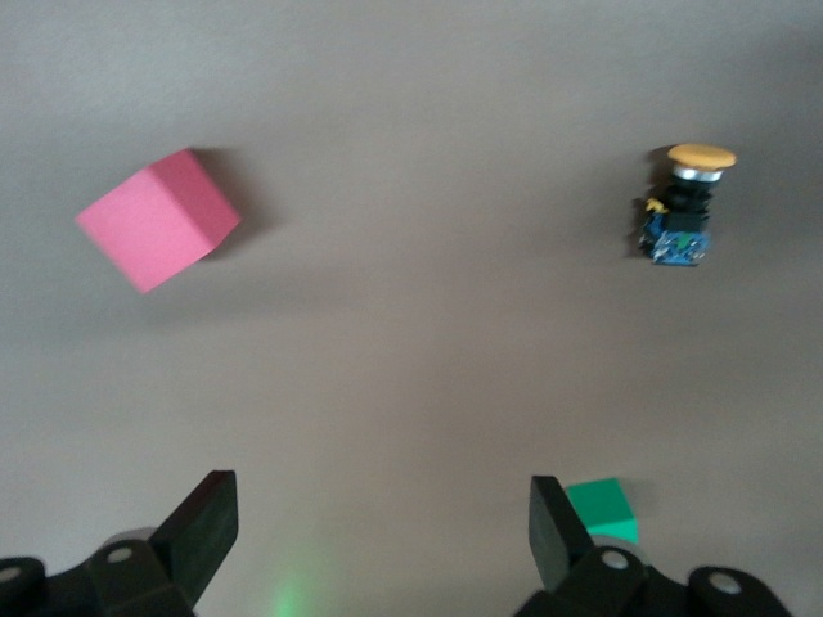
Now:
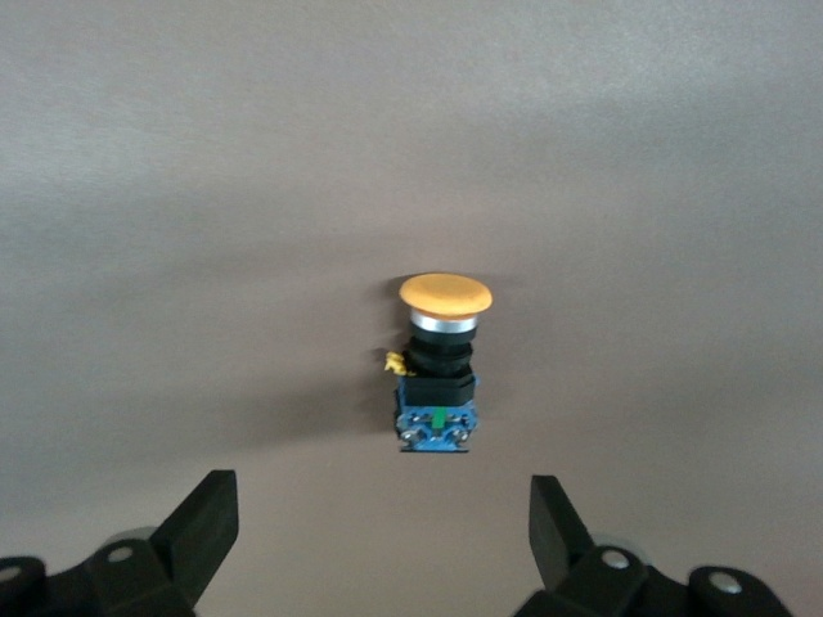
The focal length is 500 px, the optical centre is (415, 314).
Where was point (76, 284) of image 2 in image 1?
[455, 151]
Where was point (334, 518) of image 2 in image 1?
[583, 319]
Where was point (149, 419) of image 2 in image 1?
[480, 245]
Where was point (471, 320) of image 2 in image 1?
[718, 173]
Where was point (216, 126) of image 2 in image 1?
[565, 42]
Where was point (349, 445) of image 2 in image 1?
[603, 266]
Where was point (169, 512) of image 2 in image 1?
[478, 310]
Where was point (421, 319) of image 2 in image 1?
[683, 171]
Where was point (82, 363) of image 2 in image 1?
[448, 205]
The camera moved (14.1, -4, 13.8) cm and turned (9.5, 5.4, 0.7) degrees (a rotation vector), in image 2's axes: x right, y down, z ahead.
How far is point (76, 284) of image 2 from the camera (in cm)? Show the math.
Same point in image 1: (455, 151)
Lens distortion: small
Corrected for the turn = (455, 151) rotated by (-9.5, -5.4, -0.7) degrees = (406, 239)
Parallax in x = 406 - 76 = 330 px
Pixels from centre = 406 - 415 = -9 px
Depth = (focal length * move right - pixels from centre * move ahead) / parallax = (500 * 14.1 - (-9) * 13.8) / 330 = (7050 - (-124.2)) / 330 = 7174.2 / 330 = 21.7 cm
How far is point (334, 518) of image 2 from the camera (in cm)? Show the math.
Same point in image 1: (583, 319)
Lens distortion: small
Corrected for the turn = (583, 319) rotated by (-9.5, -5.4, -0.7) degrees = (535, 400)
Parallax in x = 535 - 334 = 201 px
Pixels from centre = 535 - 415 = 120 px
Depth = (focal length * move right - pixels from centre * move ahead) / parallax = (500 * 14.1 - 120 * 13.8) / 201 = (7050 - 1656) / 201 = 5394 / 201 = 26.8 cm
